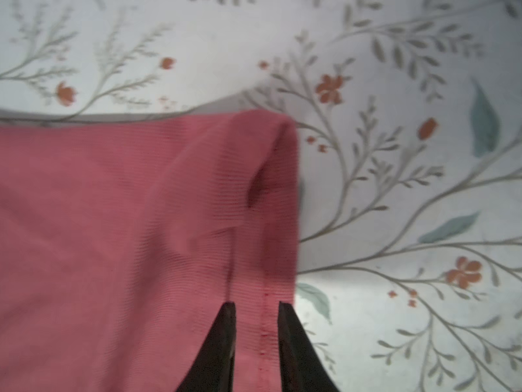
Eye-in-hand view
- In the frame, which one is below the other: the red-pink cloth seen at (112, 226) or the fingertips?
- The fingertips.
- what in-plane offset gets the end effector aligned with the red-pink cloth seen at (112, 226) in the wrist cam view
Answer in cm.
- 7.7 centimetres left, 1.9 centimetres up.
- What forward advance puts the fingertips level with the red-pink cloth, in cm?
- 3.6 centimetres.
